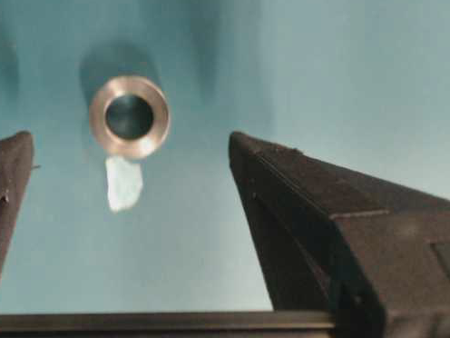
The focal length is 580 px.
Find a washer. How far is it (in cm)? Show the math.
Position in the image: (130, 117)
Edge pixels: (130, 75), (130, 158)
Size in the image = 158 - 75 = 83 px
Real size ~ 2.4 cm
Depth = focal length * real size / size in the image = 580 * 2.4 / 83 = 16.8 cm
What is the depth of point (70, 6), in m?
0.18
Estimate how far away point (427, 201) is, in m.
0.09
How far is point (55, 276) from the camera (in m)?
0.19
